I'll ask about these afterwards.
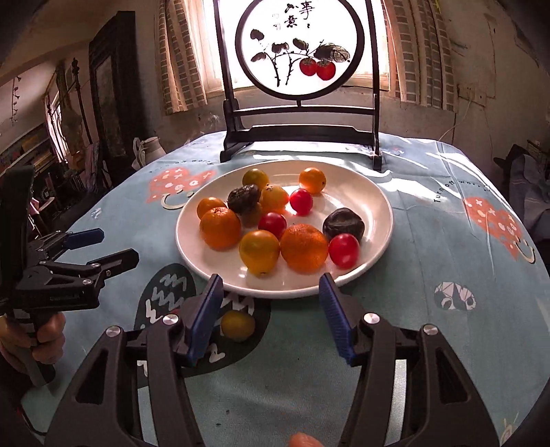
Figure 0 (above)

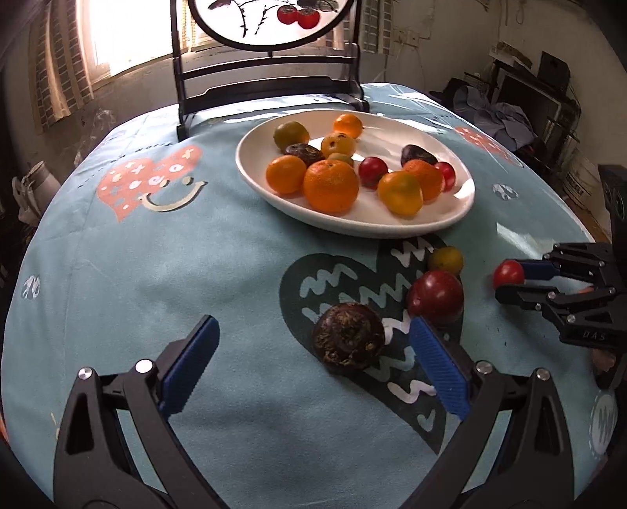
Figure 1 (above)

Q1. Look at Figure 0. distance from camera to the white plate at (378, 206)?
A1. 0.231 metres.

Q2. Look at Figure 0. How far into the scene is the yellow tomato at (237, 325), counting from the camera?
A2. 0.144 metres.

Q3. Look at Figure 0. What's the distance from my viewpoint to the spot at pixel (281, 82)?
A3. 0.396 metres.

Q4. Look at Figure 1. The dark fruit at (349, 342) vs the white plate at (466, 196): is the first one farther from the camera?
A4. No.

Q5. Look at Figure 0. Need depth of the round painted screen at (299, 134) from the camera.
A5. 0.452 metres.

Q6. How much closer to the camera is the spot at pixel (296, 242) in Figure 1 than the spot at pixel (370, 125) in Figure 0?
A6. 0.704 metres.

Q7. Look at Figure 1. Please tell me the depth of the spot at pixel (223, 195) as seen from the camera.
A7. 0.224 metres.

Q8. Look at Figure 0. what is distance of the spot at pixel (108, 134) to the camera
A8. 1.248 metres.

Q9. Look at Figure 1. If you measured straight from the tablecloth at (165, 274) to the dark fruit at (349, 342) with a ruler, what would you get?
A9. 0.142 metres.

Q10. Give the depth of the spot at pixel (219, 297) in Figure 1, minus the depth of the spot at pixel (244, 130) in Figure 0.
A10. -0.336 metres.

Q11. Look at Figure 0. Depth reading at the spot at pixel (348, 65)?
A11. 0.303 metres.

